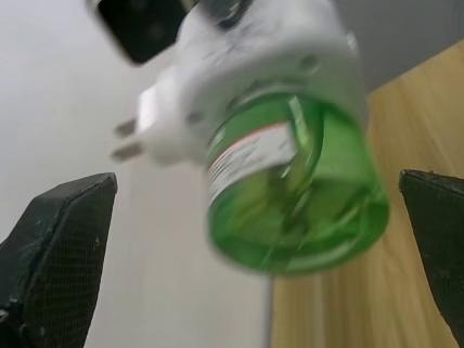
- the glossy green bottle width, estimated: 0.039 metres
